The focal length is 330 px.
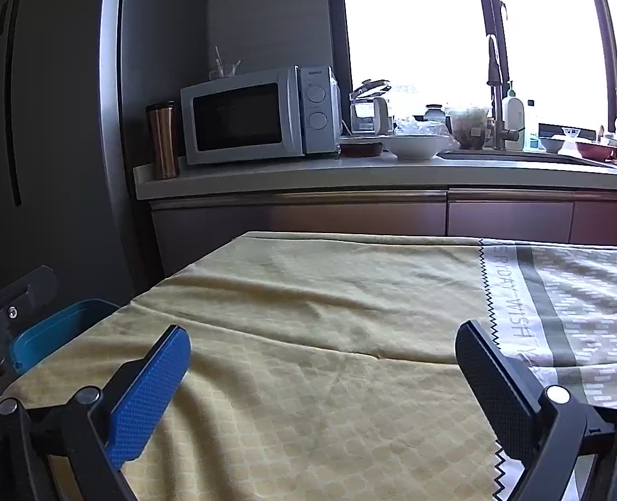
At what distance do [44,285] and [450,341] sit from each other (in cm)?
28.6

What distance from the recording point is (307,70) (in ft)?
2.562

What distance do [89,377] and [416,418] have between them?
26.1 centimetres

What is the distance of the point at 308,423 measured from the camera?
0.189m

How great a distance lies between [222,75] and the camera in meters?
0.996

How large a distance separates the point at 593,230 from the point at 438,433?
0.773 metres

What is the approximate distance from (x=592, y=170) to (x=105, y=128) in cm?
120.7

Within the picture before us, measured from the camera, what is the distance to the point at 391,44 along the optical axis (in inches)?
43.71

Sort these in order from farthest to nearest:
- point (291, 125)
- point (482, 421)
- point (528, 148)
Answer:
point (528, 148)
point (291, 125)
point (482, 421)

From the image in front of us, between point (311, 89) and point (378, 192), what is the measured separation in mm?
359

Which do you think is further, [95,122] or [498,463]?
[95,122]

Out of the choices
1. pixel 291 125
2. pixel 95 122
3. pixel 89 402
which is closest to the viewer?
pixel 89 402

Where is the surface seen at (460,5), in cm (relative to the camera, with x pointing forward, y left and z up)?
(97.9, -62.9, 102.4)

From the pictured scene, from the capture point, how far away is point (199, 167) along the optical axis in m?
0.931

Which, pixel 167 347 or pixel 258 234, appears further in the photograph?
pixel 258 234

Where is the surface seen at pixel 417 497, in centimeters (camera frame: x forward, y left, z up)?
(12.9, -5.5, -13.0)

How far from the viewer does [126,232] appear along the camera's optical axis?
745 mm

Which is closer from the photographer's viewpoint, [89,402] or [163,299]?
[89,402]

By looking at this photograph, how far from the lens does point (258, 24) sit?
105.3 cm

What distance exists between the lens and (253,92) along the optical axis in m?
0.805

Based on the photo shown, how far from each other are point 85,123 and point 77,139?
5.0 centimetres

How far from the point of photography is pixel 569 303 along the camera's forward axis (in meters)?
0.258

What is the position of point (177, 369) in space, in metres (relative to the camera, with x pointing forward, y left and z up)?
(0.104, 0.046, -0.042)
